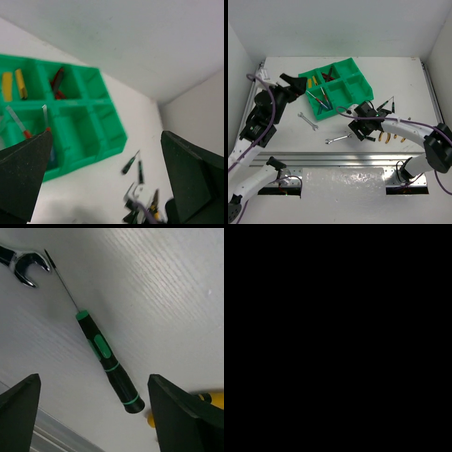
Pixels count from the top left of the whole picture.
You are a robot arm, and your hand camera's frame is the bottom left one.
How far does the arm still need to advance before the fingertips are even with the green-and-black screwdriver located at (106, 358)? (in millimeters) 35 millimeters
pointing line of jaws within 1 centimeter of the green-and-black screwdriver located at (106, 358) no
